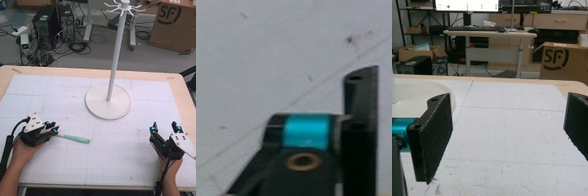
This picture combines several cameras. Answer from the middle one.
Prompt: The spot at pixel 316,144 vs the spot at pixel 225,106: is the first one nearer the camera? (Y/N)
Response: Y

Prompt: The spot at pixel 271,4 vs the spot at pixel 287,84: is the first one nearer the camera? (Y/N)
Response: N

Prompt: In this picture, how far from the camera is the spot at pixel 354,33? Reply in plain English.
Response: It's 7 in away.

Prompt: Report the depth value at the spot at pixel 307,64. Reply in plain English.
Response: That's 7 in.

